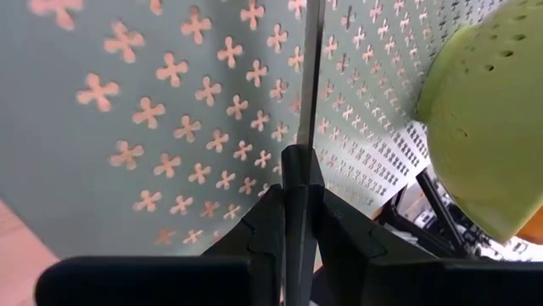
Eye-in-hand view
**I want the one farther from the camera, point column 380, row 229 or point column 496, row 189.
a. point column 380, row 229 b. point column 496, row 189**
b

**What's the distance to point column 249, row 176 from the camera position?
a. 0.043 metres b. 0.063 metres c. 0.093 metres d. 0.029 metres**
c

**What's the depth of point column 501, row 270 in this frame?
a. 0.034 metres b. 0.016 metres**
a

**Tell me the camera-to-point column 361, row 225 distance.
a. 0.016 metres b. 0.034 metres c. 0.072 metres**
c

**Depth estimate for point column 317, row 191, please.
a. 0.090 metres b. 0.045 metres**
a

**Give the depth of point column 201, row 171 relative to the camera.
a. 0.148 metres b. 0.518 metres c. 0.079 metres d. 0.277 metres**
c

